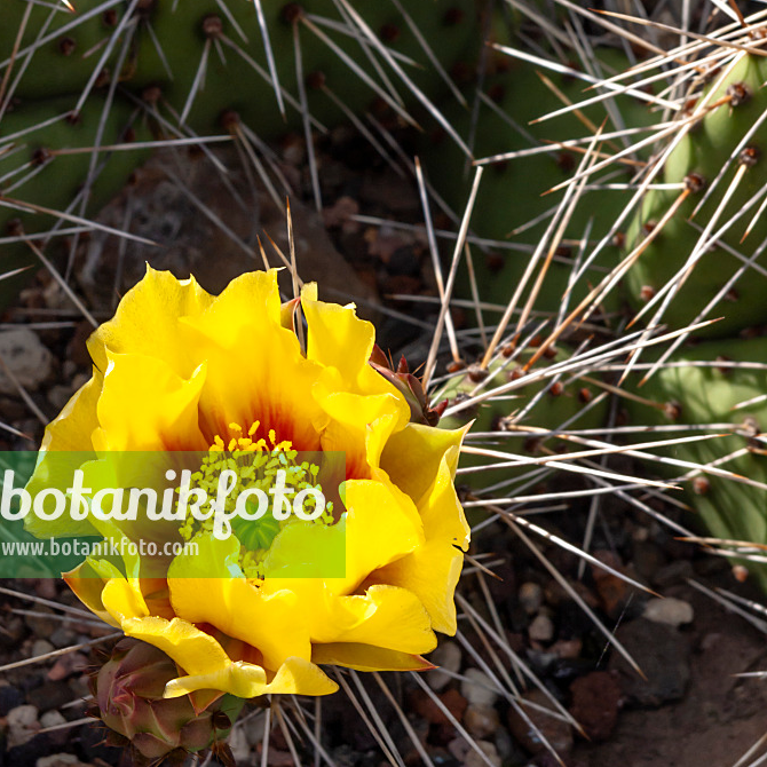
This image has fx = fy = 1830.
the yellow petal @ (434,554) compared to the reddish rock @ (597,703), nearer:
the yellow petal
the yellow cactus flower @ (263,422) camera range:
28.6 cm
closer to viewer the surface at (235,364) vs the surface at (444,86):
the surface at (235,364)
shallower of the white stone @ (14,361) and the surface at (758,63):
the surface at (758,63)
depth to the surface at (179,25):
36.4 cm
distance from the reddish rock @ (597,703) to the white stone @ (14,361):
13.8 cm
